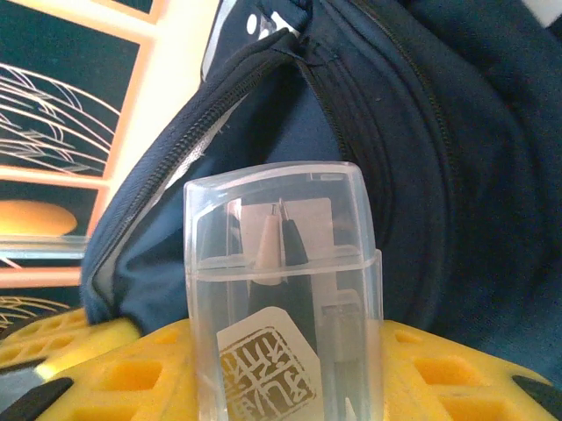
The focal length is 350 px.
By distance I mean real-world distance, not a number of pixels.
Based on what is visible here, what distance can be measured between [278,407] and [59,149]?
0.633 metres

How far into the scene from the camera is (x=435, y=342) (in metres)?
0.075

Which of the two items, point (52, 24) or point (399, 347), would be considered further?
point (52, 24)

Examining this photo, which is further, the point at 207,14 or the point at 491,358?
the point at 207,14

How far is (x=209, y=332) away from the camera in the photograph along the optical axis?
7.9cm

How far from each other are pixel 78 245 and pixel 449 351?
920 millimetres

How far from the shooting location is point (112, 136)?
1.855ft

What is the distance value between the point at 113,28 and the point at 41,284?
0.621 m

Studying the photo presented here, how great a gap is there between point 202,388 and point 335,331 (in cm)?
3.1

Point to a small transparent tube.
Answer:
(281, 281)

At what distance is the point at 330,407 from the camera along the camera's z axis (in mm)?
74

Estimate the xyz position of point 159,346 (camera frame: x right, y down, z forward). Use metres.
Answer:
(-0.027, 0.029, 0.076)

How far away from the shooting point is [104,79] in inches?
18.55

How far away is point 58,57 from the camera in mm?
432

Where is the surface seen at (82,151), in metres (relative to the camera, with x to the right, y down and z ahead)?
(-0.335, -0.107, 0.583)

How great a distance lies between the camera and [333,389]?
74mm

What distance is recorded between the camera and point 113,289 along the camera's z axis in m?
0.162

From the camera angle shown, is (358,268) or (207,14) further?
(207,14)
